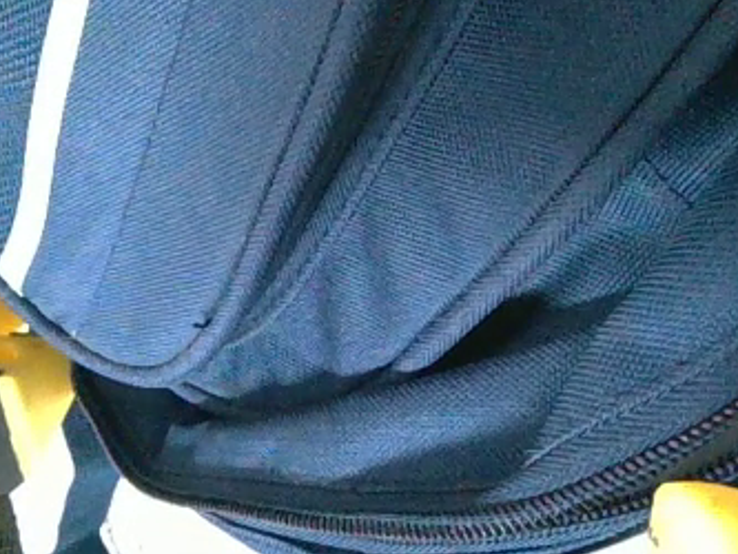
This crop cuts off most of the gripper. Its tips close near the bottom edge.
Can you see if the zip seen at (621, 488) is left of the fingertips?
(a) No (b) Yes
a
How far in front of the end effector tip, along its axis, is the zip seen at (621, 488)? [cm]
2.4 centimetres.
